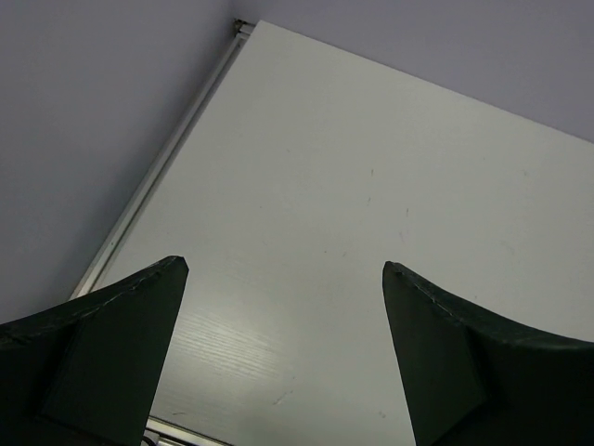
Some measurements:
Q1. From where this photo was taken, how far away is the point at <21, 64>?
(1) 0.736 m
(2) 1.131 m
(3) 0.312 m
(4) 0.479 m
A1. (3)

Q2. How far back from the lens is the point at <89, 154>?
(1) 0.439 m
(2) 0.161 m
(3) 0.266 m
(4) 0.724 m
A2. (1)

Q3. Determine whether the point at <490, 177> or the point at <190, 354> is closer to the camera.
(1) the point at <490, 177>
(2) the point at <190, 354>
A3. (2)

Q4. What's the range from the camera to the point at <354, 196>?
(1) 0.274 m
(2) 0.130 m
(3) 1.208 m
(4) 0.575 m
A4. (4)

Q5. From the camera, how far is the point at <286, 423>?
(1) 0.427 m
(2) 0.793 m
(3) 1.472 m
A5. (1)

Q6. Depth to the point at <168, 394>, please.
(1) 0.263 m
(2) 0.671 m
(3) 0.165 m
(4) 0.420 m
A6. (4)

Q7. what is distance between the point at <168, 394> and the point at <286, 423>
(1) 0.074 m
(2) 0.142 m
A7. (2)

